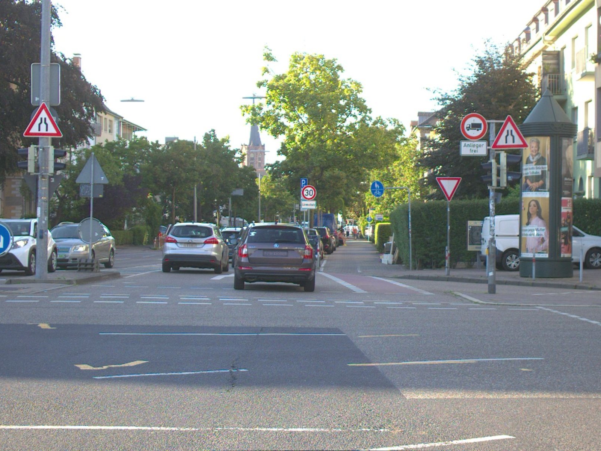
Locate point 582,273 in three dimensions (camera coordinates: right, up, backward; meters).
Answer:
(8.09, -1.35, -36.77)

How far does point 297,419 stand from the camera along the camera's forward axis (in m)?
9.04

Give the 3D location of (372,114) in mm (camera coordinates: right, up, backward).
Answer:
(3710, 5678, -66479)

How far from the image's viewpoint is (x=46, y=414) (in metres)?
9.13

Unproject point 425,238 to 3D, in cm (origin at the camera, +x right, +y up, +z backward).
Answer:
(444, -46, -4565)

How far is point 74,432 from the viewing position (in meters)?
8.38

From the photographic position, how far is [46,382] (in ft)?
35.8

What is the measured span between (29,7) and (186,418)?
54076 millimetres

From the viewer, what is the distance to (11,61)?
191ft

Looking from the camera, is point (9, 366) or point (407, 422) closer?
point (407, 422)

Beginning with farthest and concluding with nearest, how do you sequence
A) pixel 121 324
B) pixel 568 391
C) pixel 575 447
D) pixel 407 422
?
pixel 121 324 → pixel 568 391 → pixel 407 422 → pixel 575 447

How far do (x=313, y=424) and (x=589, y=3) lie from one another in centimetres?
4425

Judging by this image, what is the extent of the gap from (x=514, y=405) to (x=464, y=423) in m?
0.85

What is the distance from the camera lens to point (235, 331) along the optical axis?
16.1 metres

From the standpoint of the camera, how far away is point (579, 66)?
182 feet

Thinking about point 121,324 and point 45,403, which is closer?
point 45,403

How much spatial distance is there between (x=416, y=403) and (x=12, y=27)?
5092 centimetres

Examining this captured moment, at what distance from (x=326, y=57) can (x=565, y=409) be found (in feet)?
193

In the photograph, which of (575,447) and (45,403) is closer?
(575,447)

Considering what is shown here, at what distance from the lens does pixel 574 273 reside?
120 feet

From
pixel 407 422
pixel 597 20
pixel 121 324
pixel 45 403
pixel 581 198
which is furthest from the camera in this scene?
pixel 597 20

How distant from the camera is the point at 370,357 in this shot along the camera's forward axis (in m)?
13.0

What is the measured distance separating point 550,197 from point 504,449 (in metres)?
29.4
